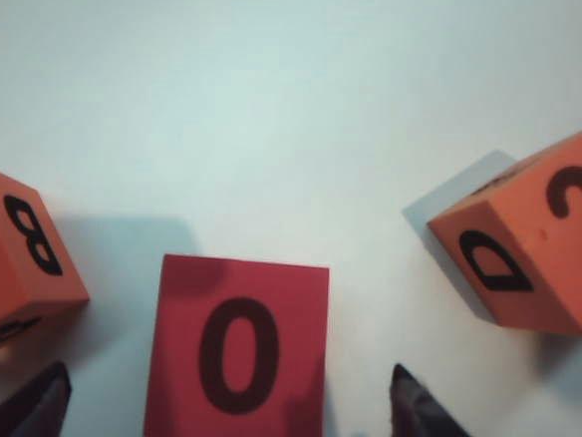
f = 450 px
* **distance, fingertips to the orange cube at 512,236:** 100 millimeters
